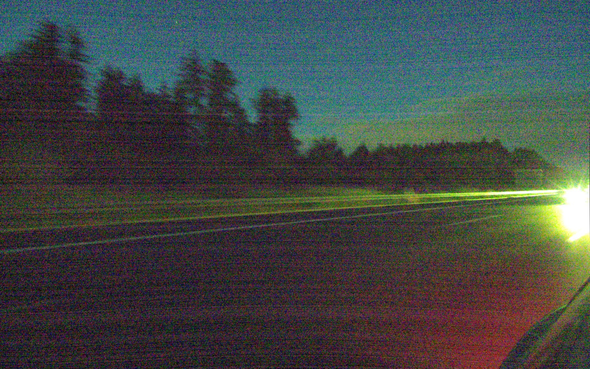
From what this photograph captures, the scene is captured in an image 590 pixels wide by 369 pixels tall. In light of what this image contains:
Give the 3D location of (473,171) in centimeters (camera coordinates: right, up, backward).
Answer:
(4313, 216, -7199)

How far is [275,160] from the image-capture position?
27536 millimetres

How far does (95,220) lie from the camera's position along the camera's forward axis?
10.6 m

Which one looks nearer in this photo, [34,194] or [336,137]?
[34,194]

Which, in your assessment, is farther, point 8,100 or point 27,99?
point 8,100

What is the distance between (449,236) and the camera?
28.1ft

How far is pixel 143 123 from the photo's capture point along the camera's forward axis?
79.4m

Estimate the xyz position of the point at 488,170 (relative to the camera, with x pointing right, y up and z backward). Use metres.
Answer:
(48.16, 2.52, -74.33)

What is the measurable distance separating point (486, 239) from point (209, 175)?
1607 centimetres

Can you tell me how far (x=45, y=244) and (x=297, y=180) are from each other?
21.0 m

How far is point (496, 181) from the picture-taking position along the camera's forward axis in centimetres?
7439

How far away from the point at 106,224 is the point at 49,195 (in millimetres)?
4474

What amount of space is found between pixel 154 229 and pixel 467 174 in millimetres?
77375

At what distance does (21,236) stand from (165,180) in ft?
40.7

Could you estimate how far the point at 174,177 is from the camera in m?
21.6

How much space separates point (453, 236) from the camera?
855 centimetres

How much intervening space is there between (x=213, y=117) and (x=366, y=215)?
51688 millimetres

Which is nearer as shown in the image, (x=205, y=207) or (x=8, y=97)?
(x=205, y=207)

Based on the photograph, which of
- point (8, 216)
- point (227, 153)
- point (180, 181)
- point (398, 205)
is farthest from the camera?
point (227, 153)

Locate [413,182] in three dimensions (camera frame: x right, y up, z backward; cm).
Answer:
(1485, -14, -3706)

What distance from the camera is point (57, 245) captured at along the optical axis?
7004 millimetres

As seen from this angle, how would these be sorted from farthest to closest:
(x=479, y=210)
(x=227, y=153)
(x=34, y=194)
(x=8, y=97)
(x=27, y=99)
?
1. (x=8, y=97)
2. (x=27, y=99)
3. (x=227, y=153)
4. (x=479, y=210)
5. (x=34, y=194)

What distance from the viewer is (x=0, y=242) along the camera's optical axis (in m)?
7.15
